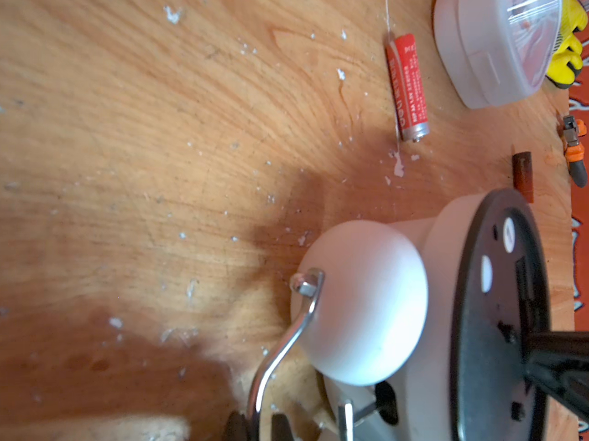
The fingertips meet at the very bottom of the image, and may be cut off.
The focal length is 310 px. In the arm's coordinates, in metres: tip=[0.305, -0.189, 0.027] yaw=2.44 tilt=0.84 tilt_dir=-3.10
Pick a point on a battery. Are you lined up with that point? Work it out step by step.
Battery: at (404, 69)
Going straight down, the gripper lands at: (246, 416)
Error right in the image ≈ 0.090 m
Error up in the image ≈ 0.145 m
Image right, in the arm's axes = (cos(yaw), sin(yaw)) = (cos(2.44), sin(2.44)) = (-0.764, 0.645)
Image up, in the arm's axes = (-sin(yaw), cos(yaw)) = (-0.645, -0.764)
Move = error right · image right + error up · image up = 0.090 · (-0.764, 0.645) + 0.145 · (-0.645, -0.764) = (-0.162, -0.053) m
New position = tip + move = (0.305, -0.189) + (-0.162, -0.053) = (0.143, -0.242) m
Length of the move = √((-0.162)² + (-0.053)²) = 0.170 m
Lined up (within 0.02 m)? 0.170 ≥ 0.02, so no
